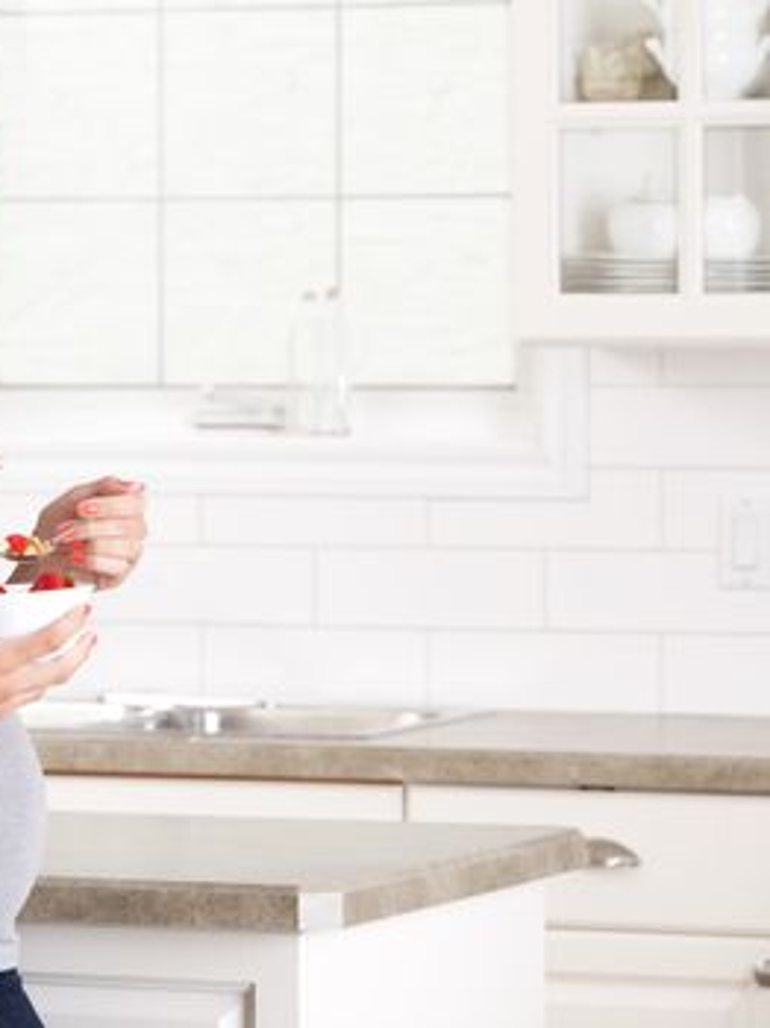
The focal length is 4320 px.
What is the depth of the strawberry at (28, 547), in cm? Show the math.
Edges: (2, 543), (49, 550)
Actual size: about 3.7 cm
Size in the image = sqrt((49 - 2)^2 + (550 - 543)^2) = 48 px
Depth = focal length * actual size / size in the image = 4320 * 3.7 / 48 = 333.0 cm
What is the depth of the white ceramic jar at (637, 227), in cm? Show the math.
Edges: (605, 227), (677, 227)
Actual size: about 10.0 cm
Size in the image = 677 - 605 = 72 px
Depth = focal length * actual size / size in the image = 4320 * 10.0 / 72 = 600.0 cm
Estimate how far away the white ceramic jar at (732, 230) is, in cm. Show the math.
Edges: (732, 194), (732, 259)
Actual size: about 9.0 cm
Size in the image = 259 - 194 = 65 px
Depth = focal length * actual size / size in the image = 4320 * 9.0 / 65 = 598.2 cm
